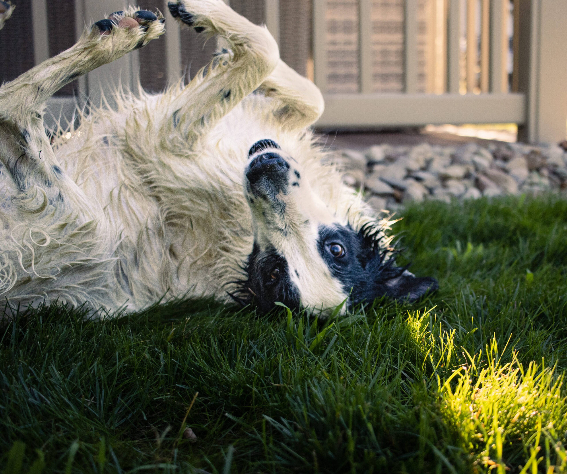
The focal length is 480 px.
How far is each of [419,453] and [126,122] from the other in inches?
73.0

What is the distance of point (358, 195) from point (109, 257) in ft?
4.16

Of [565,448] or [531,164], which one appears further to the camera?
[531,164]

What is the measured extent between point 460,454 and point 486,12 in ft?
20.9

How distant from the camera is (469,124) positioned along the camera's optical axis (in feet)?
18.4

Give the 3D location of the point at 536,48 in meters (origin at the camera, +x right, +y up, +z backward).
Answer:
(2.88, 2.15, -5.48)

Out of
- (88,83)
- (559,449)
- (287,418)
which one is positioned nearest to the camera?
(559,449)

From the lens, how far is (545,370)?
53.9 inches

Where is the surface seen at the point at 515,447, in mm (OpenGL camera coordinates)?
(562, -510, -1161)

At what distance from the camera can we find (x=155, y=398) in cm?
134

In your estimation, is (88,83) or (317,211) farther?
(88,83)

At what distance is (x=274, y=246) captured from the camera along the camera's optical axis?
188cm

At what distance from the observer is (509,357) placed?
156cm

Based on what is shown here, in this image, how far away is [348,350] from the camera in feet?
5.20

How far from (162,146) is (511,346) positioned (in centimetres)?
162

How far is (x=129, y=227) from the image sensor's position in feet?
6.67

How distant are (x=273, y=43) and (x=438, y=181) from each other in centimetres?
266

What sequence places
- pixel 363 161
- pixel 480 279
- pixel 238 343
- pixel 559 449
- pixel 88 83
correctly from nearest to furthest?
pixel 559 449, pixel 238 343, pixel 480 279, pixel 88 83, pixel 363 161

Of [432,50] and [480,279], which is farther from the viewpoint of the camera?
[432,50]

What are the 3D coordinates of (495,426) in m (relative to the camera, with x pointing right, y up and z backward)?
(0.51, -0.45, -1.15)

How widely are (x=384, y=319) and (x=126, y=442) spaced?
3.36 feet

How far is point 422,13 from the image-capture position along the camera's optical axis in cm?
776

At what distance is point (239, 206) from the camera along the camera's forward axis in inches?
85.7
